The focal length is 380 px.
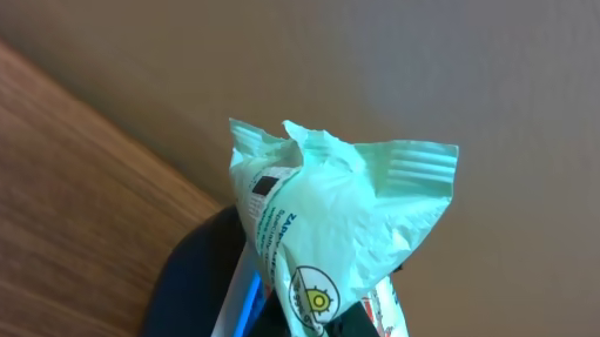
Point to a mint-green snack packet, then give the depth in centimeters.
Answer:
(342, 209), 8.0 centimeters

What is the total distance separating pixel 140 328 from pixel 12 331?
0.157 feet

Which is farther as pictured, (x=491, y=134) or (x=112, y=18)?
(x=491, y=134)

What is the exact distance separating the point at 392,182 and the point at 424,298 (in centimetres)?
28.8

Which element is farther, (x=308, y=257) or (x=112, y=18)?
(x=112, y=18)

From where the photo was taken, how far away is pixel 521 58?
0.183 m

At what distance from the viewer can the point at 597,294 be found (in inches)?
12.66

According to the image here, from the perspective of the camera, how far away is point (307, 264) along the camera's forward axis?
76 millimetres

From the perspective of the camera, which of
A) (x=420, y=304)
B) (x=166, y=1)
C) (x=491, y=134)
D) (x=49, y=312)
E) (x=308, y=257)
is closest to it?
(x=308, y=257)

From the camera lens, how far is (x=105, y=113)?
21.3cm

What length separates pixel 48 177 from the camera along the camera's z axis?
0.564 ft

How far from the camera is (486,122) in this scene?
210 millimetres

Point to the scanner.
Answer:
(242, 308)

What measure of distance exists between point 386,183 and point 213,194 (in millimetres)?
182

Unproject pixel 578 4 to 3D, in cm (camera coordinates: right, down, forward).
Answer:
(12.6, -7.4, 16.4)

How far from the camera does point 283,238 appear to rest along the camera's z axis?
0.079m

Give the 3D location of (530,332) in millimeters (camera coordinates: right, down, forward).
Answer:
(232, 166, 374)

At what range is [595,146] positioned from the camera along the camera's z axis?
0.216 meters

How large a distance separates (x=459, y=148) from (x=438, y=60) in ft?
0.200
